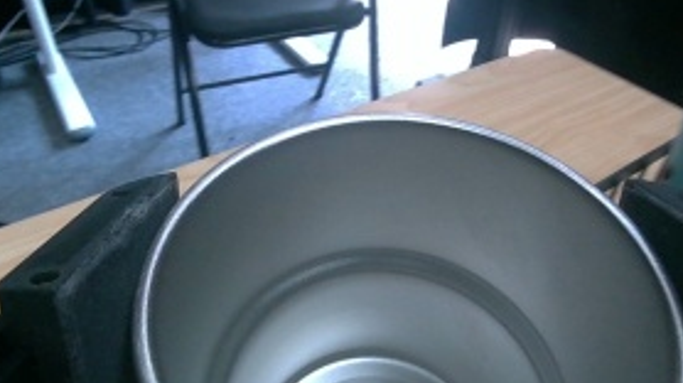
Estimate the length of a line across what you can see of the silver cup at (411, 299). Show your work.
Actual span ≈ 7.0 cm
Opposite edges: (138, 299), (671, 299)
Span in pixels = 671 − 138 = 533 px
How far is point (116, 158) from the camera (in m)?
1.38
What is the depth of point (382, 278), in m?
0.11
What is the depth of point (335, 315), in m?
0.12
